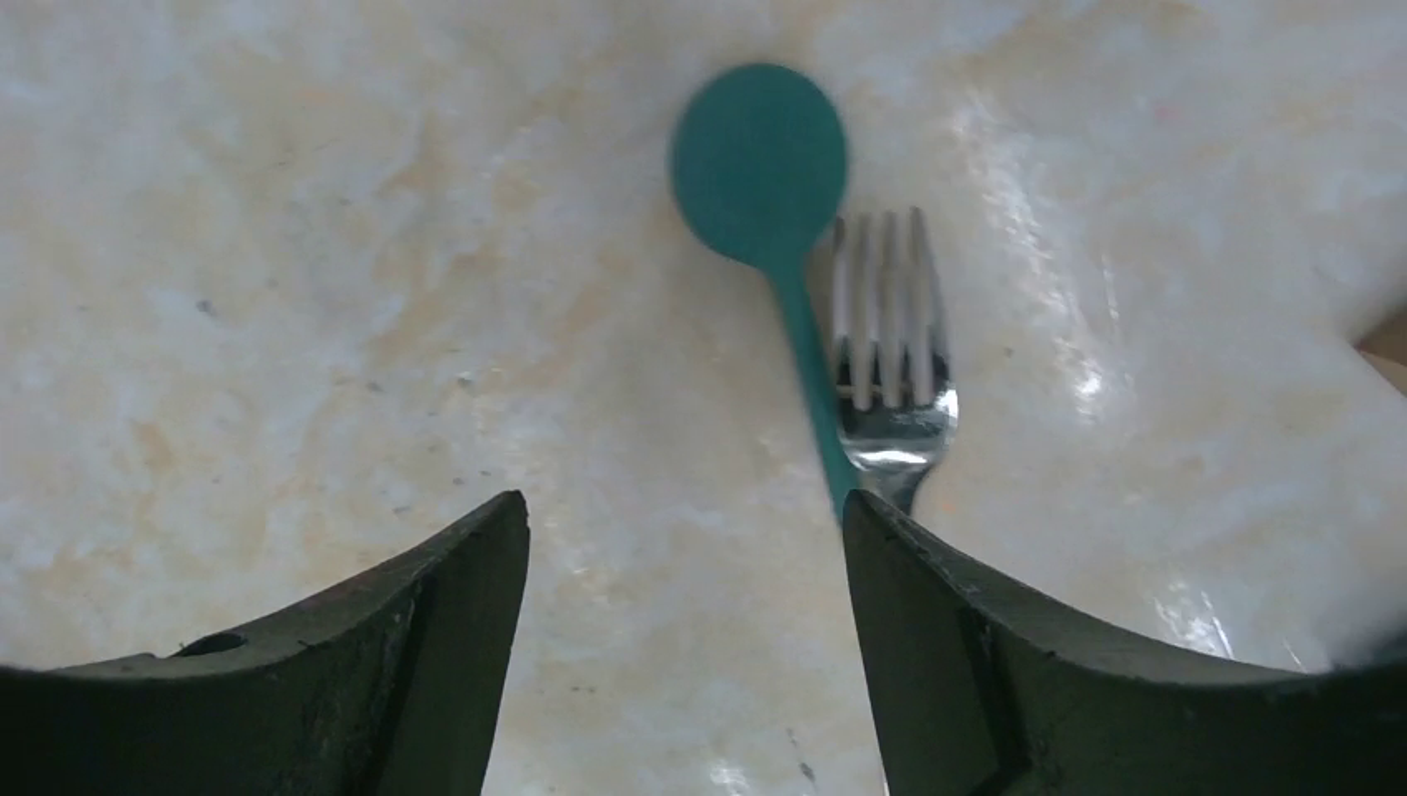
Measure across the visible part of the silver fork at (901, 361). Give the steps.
Real size ≈ 2.8 cm
Edge pixels: (835, 367), (948, 357)
Apparent size = √((948 - 835)² + (367 - 357)²) = 113 px
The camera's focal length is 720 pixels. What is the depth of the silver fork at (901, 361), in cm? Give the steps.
Depth = focal length × real size / apparent size = 720 × 2.8 / 113 = 17.8 cm
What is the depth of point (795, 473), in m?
0.20
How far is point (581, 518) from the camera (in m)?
0.22
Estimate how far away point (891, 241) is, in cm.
17.5
